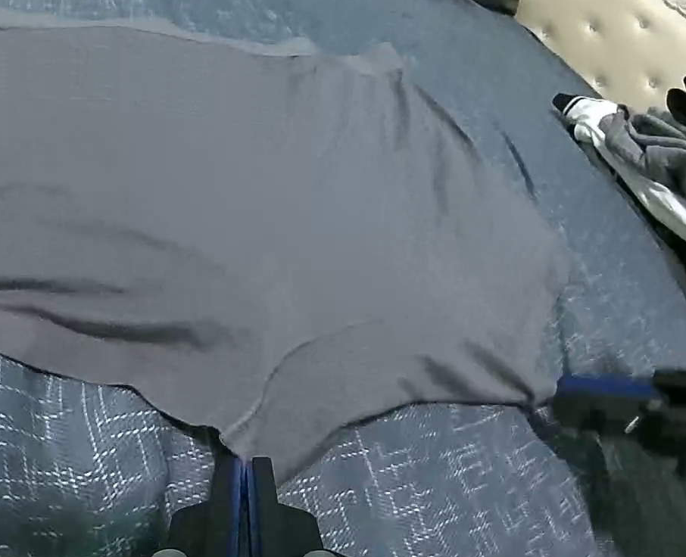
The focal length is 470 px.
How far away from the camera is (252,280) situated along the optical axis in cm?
17.4

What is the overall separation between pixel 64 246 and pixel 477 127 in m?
0.372

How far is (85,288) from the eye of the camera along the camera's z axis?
0.444ft

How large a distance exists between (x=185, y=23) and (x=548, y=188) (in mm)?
341

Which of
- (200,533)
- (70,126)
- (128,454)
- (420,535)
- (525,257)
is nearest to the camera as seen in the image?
(200,533)

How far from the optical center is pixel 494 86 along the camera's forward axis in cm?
54.6

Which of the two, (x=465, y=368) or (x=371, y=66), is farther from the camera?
(x=371, y=66)

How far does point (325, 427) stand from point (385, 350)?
4.7 centimetres

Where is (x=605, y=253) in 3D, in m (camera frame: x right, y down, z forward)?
(0.254, -0.031, 0.390)

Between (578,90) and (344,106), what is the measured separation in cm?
76.9

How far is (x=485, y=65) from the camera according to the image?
60.4 centimetres

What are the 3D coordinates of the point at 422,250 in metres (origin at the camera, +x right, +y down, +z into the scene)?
(0.043, -0.015, 0.243)

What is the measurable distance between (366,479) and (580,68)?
1.082m

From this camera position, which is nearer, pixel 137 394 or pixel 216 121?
pixel 137 394

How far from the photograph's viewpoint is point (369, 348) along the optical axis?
183mm

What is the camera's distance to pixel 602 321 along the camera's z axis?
0.302 meters

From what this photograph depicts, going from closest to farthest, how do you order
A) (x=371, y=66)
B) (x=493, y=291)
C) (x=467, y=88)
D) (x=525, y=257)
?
(x=493, y=291) < (x=525, y=257) < (x=371, y=66) < (x=467, y=88)

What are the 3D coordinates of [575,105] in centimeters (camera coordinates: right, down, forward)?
(36.3, -26.4, 60.1)

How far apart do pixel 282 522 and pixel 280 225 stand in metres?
0.137

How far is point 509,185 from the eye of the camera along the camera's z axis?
36.3 centimetres

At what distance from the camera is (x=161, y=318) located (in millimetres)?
145

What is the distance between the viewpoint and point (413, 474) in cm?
15.6

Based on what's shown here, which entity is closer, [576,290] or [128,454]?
[128,454]
